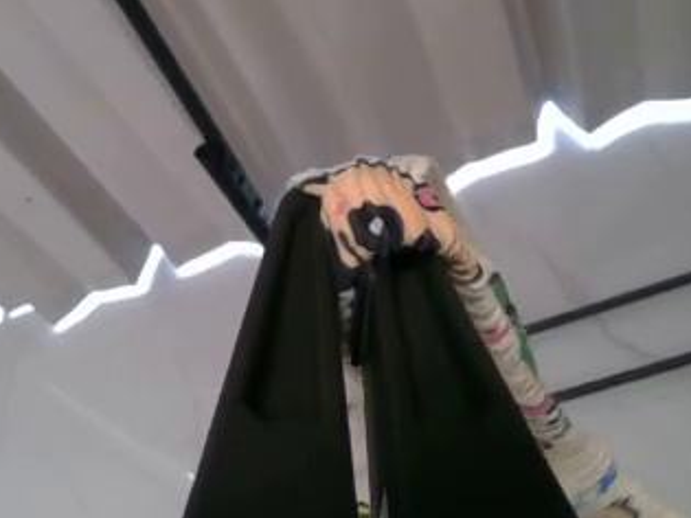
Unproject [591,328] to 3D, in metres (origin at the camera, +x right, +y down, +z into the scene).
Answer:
(0.435, 0.123, 1.352)

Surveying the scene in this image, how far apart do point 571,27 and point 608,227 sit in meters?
0.390

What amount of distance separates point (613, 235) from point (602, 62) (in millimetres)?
336

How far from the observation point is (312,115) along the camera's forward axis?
1413 millimetres

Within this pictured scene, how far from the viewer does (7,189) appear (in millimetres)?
1411

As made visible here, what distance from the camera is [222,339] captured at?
156.0cm

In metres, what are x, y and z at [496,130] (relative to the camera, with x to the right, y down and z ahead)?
(0.308, -0.269, 1.525)

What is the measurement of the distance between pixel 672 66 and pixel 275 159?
809mm

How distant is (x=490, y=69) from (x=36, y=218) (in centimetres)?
98.9

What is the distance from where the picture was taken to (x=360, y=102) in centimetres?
140.4

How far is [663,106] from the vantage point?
153.7 cm

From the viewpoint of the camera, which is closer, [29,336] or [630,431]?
[630,431]

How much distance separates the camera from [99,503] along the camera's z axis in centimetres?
145.6

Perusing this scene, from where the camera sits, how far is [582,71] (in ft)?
4.668

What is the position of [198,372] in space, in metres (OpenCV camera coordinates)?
(-0.326, 0.245, 1.547)

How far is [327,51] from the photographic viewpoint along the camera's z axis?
1.295 m

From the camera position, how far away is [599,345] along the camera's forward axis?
4.368ft

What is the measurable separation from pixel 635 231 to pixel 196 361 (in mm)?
932

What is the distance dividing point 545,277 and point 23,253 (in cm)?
112.9
